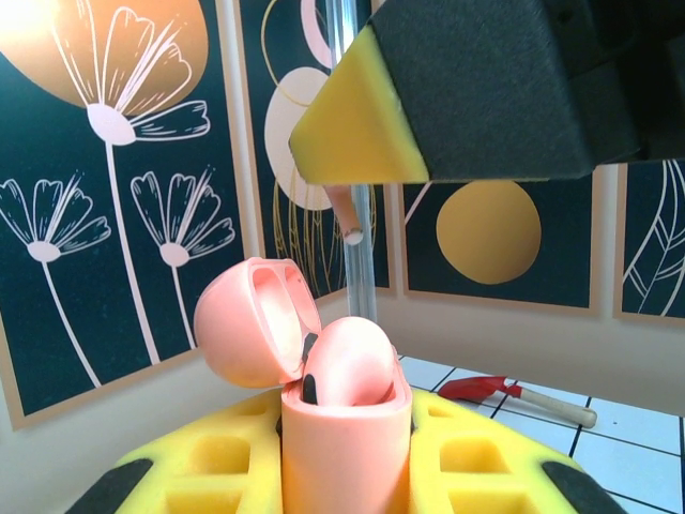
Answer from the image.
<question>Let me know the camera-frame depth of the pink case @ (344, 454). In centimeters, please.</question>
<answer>6.0 centimeters</answer>
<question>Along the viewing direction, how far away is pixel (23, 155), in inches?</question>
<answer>16.6 inches</answer>
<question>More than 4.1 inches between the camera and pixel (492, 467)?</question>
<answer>nope</answer>
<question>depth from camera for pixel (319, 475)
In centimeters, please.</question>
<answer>6.3 centimeters</answer>
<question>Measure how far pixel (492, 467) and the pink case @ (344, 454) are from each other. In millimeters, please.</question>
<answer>25 millimeters</answer>
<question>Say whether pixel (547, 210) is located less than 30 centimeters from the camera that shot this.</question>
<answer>nope</answer>
